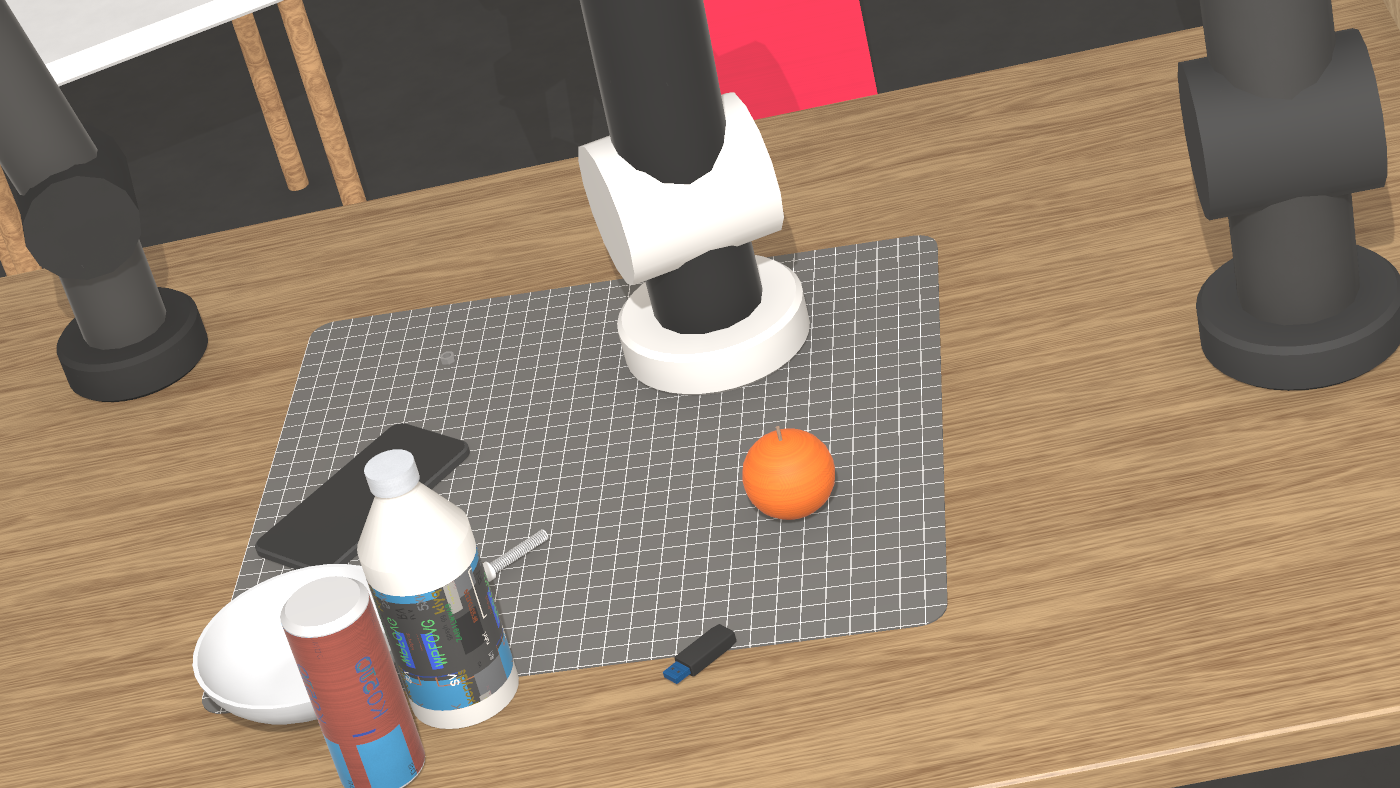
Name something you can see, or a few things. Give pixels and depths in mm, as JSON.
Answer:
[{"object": "bolt", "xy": [514, 554], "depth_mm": 1840}, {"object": "plug", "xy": [700, 653], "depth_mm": 1715}]

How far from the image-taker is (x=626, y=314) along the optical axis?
6.562ft

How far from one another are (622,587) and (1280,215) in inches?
18.84

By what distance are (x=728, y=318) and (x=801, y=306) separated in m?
0.055

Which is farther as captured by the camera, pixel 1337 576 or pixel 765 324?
pixel 765 324

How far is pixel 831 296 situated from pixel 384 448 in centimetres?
33.8

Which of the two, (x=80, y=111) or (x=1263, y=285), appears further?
(x=80, y=111)

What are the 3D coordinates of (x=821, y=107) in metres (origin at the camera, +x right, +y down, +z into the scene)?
(0.097, -0.230, 2.262)

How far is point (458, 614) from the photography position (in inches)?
66.02

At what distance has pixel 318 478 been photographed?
197.5cm

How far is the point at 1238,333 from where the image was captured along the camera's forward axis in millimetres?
1829

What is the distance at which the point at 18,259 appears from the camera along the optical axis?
3189 mm

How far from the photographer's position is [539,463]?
1933mm

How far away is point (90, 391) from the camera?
2.114 meters

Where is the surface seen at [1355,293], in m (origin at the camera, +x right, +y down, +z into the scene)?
(0.426, -0.065, 1.833)

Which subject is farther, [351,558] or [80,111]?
[80,111]

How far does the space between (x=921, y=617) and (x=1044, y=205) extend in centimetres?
46.6

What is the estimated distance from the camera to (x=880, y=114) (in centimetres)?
223.3
